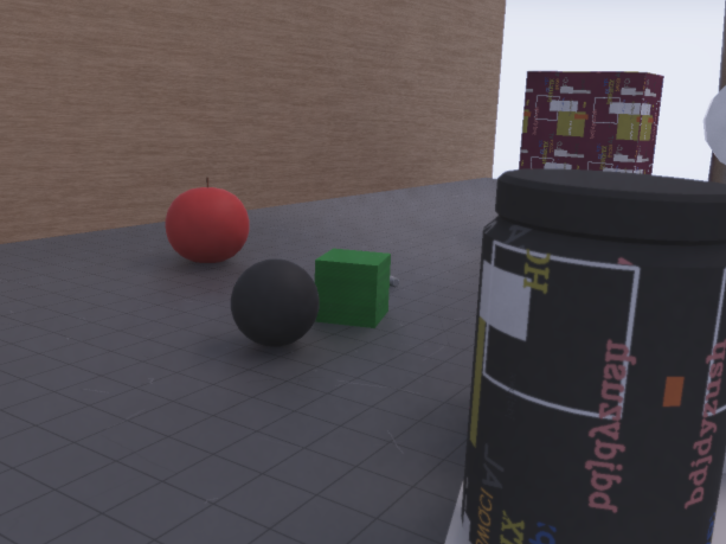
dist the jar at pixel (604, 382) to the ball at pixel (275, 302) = 0.26m
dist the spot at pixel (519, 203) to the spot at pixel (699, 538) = 0.12m
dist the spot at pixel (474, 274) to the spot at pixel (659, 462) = 0.49m
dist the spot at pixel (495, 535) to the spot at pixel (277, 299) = 0.23m
